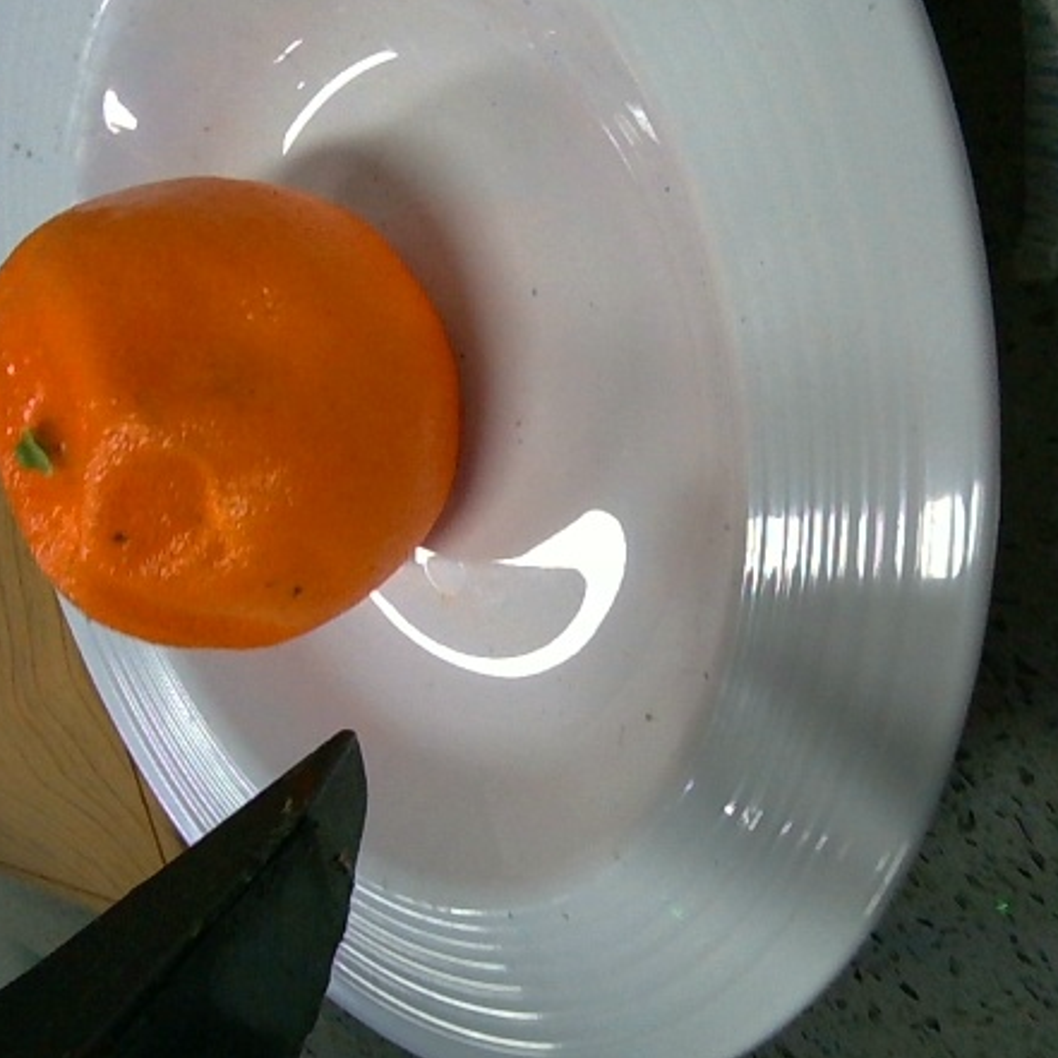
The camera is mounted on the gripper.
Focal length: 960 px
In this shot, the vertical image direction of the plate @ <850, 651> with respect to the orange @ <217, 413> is down.
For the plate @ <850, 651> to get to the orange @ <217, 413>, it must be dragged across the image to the left.
